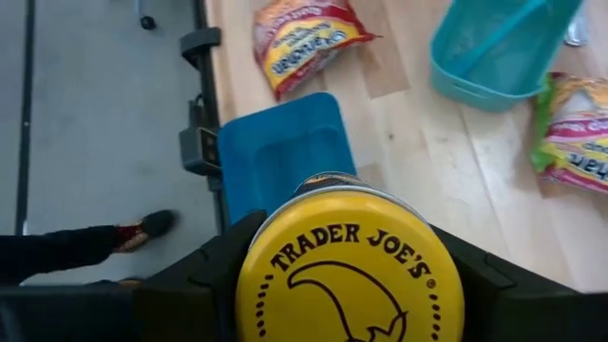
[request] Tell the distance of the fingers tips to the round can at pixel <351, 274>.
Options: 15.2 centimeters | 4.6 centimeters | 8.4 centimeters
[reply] 4.6 centimeters
